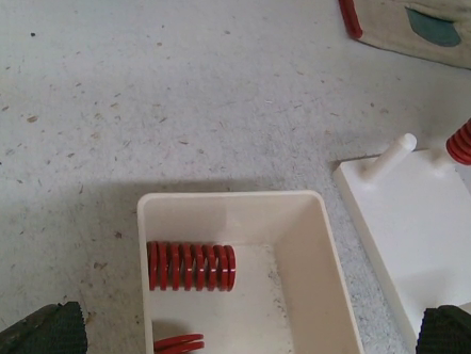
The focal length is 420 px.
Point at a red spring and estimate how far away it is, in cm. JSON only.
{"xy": [206, 267], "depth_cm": 25.7}
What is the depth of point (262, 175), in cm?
33.5
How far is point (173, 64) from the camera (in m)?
0.364
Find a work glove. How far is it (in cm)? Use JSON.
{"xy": [407, 16], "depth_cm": 49.1}
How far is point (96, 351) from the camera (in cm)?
24.0
